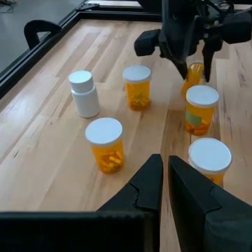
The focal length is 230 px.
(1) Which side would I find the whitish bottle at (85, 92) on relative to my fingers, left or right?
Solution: left
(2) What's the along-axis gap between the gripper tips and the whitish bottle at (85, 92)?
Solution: 26 cm
